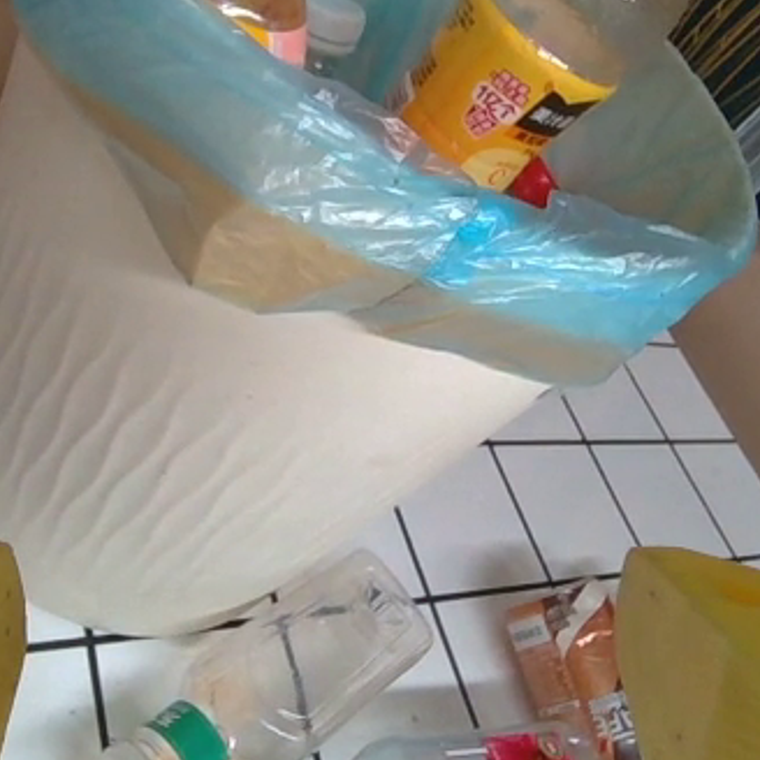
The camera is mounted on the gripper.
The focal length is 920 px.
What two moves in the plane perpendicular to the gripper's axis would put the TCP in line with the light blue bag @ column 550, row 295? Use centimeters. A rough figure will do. right 6; down 4
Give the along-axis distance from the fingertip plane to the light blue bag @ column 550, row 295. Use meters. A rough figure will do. 0.13
